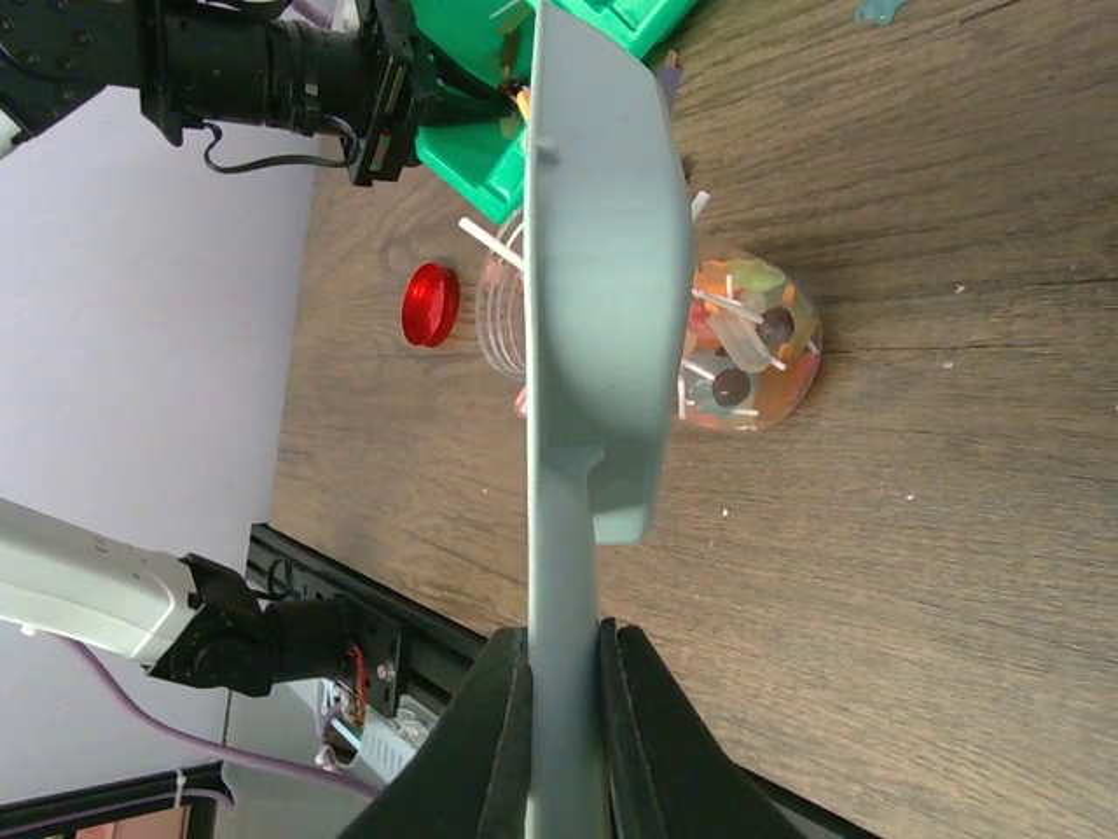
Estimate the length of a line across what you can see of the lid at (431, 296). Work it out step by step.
Real size ≈ 6.1 cm
Opposite edges: (425, 345), (436, 265)
Size in pixels = √((436 − 425)² + (345 − 265)²) = 81 px
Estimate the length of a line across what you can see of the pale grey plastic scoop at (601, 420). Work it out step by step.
Real size ≈ 2.2 cm
Opposite edges: (528, 420), (668, 420)
Size in pixels = 668 − 528 = 140 px
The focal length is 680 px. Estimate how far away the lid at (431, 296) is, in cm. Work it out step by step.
Depth = focal length × real size ÷ size in pixels = 680 × 6.1 ÷ 81 = 51.2 cm
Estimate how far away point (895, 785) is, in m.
0.240
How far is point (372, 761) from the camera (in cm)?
52.0
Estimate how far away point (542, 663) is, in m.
0.082
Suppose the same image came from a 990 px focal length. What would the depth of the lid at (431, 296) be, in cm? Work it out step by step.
Depth = focal length × real size ÷ size in pixels = 990 × 6.1 ÷ 81 = 74.6 cm
